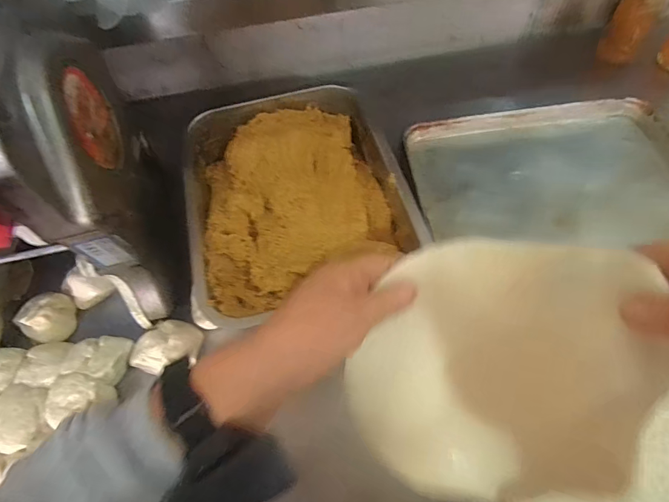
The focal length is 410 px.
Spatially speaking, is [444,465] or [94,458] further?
[444,465]

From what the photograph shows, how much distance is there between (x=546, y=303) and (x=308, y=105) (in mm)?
472

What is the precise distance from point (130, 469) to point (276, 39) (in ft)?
2.665

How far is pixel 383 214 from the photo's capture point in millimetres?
545

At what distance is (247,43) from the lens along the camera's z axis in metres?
0.832

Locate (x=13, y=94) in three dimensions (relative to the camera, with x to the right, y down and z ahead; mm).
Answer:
(-244, -119, 316)

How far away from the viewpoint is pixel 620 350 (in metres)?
0.227

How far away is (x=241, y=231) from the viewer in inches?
19.98

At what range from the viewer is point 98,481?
22.6cm

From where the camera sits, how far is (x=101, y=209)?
1.220ft

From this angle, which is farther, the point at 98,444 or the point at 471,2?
the point at 471,2

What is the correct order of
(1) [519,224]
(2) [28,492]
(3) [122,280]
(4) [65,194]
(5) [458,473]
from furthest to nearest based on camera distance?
(1) [519,224] → (3) [122,280] → (4) [65,194] → (5) [458,473] → (2) [28,492]

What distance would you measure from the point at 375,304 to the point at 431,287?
41mm

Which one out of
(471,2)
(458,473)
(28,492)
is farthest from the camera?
(471,2)

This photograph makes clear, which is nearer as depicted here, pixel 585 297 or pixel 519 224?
pixel 585 297

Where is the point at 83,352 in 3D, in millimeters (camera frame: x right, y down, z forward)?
(-320, 130, 519)

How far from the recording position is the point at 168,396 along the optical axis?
0.254m

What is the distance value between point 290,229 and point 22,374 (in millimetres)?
382

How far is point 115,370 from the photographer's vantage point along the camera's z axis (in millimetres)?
509

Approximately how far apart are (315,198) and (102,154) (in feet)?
0.829

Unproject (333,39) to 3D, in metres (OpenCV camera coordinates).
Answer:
(-0.001, -0.422, 0.844)

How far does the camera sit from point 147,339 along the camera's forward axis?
534 mm

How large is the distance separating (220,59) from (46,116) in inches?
22.52
